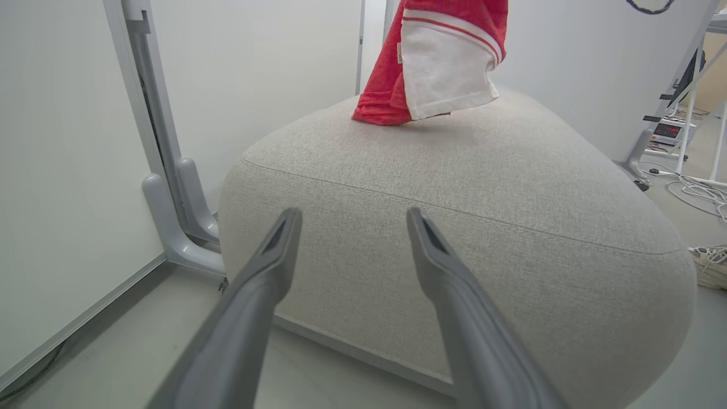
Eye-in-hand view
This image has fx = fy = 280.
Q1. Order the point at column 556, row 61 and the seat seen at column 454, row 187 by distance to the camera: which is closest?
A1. the seat seen at column 454, row 187

